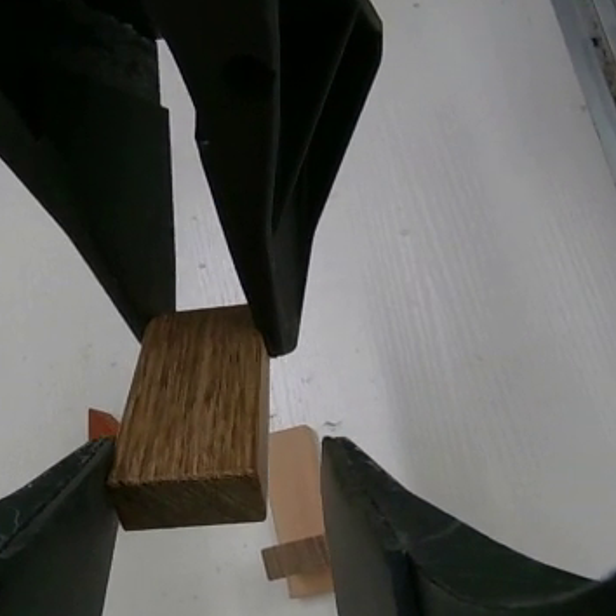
For the fingertips to be even with the brown wood block near <294, 448>, the arm must advance 12.6 cm.
Lining my fingers up with the brown wood block near <294, 448> takes a sideways move of 3.5 cm to the right.
